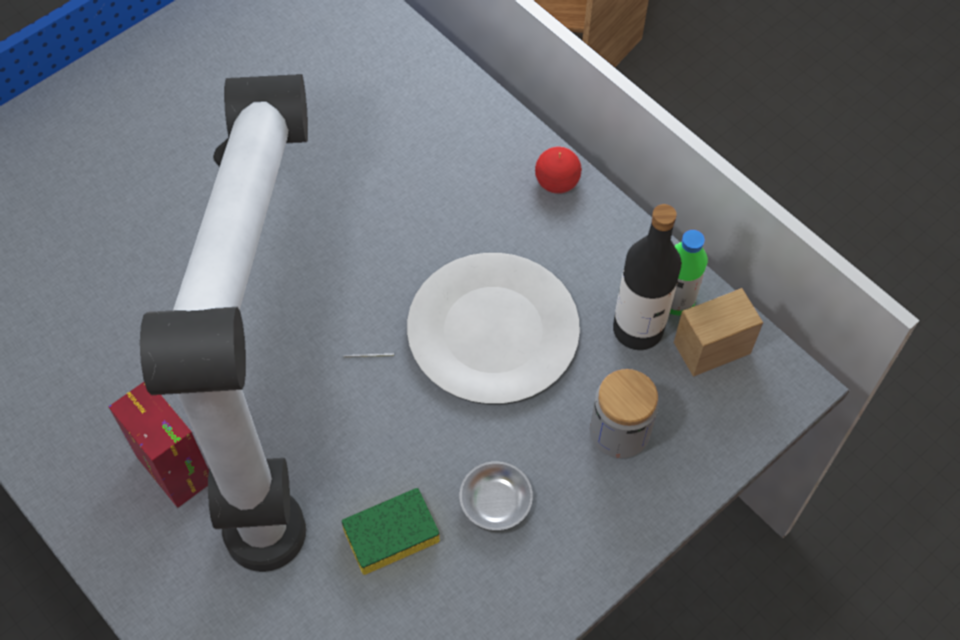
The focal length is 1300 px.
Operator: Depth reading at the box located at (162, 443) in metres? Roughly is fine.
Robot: 1.7 m
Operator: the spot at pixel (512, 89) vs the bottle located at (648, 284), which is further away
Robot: the spot at pixel (512, 89)
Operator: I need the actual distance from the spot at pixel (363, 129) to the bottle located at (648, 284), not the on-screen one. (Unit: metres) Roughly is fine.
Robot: 0.6 m
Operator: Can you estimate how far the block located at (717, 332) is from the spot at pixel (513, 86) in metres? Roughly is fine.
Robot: 0.7 m
